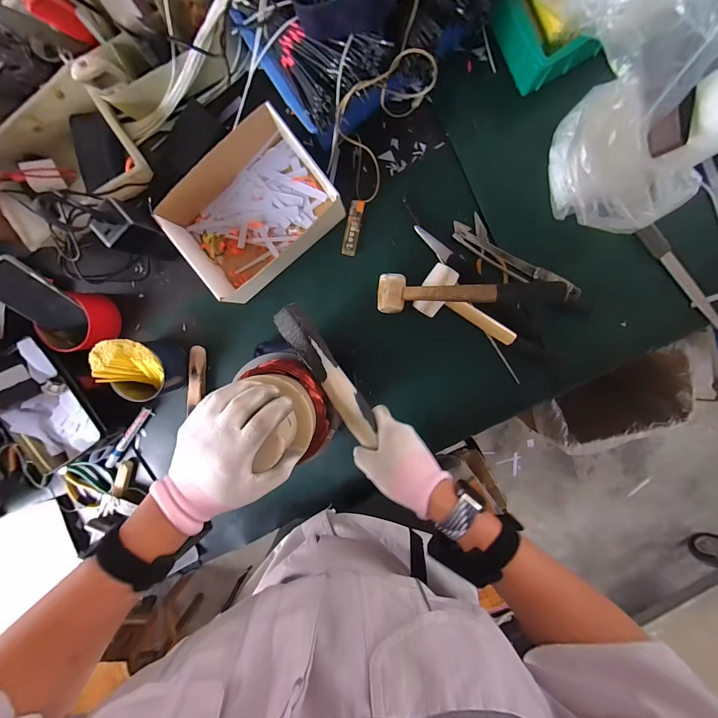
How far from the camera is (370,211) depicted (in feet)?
1.647

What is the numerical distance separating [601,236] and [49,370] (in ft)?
3.210

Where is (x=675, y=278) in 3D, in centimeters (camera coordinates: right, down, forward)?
(50.5, -12.9, 48.5)

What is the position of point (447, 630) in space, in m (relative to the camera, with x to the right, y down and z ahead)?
(0.065, 0.199, 0.223)

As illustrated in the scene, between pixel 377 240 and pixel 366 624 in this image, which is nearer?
pixel 366 624

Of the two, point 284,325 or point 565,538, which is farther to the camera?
point 565,538

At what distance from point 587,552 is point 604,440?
3.087 ft

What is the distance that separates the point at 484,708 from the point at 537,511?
4.929 feet

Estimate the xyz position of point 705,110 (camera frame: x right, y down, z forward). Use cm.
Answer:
(43.2, -31.0, 38.0)

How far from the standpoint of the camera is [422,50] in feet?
1.168

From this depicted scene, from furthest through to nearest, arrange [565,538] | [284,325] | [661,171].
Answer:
[565,538]
[661,171]
[284,325]

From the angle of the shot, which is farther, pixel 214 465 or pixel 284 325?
pixel 284 325

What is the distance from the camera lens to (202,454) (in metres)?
0.279

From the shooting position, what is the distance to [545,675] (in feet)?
0.828

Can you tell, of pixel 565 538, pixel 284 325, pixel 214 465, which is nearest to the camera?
pixel 214 465

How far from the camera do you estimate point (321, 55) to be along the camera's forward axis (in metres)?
0.388

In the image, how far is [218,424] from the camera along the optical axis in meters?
0.280

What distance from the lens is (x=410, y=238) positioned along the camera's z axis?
50.5 cm

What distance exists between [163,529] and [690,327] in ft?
2.598

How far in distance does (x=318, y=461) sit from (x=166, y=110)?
65.0 centimetres

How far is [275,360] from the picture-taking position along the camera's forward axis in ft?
1.321

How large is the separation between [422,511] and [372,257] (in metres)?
0.387

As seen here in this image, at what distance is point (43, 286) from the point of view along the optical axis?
1.550ft
